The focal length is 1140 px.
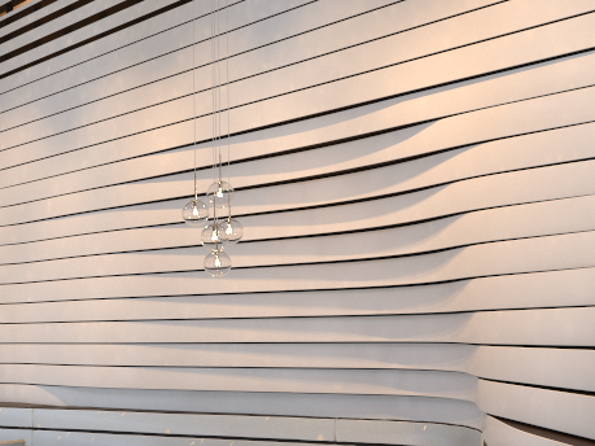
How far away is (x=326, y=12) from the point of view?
718 cm

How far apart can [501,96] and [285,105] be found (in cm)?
175

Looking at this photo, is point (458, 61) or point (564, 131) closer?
point (564, 131)

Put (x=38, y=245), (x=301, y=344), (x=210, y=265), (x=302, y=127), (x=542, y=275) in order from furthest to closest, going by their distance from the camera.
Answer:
(x=38, y=245) > (x=301, y=344) > (x=302, y=127) > (x=210, y=265) > (x=542, y=275)

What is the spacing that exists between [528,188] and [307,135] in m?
1.85

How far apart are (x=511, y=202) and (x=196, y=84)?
3014 millimetres

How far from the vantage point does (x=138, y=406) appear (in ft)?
29.7

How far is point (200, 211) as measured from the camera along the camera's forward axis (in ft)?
22.8

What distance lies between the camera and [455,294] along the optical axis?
21.6ft

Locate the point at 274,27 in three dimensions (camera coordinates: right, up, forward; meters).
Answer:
(-0.16, 1.28, 7.56)

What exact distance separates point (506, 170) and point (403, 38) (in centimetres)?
110

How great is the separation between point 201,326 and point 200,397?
604 millimetres

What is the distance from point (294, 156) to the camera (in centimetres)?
756

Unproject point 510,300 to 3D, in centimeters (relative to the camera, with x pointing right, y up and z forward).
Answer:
(107, -39, 584)

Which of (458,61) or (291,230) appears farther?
(291,230)

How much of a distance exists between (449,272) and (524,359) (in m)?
1.18

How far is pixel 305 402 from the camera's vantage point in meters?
8.21

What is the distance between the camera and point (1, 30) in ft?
35.1

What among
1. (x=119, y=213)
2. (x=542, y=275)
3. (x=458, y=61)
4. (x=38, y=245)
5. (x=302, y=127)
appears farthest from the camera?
(x=38, y=245)

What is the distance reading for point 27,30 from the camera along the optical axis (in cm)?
1052

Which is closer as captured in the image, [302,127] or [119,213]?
[302,127]

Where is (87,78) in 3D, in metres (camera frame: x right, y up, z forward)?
(-1.74, 1.20, 9.42)

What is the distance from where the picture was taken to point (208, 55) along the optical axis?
8122 mm
